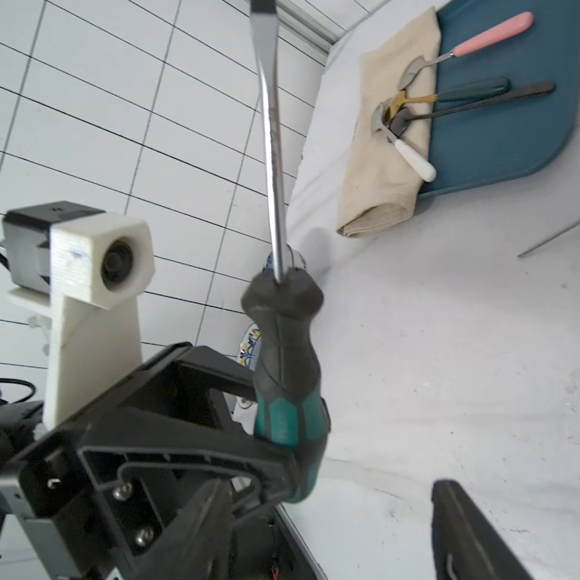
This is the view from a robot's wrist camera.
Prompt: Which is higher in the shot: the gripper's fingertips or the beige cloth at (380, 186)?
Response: The beige cloth at (380, 186).

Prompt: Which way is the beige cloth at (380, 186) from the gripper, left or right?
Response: Right.

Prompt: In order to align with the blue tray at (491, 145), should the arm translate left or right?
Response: Right.

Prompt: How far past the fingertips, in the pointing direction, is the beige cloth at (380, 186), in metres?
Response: 0.389 metres.

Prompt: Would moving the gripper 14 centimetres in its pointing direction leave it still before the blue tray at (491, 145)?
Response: Yes.

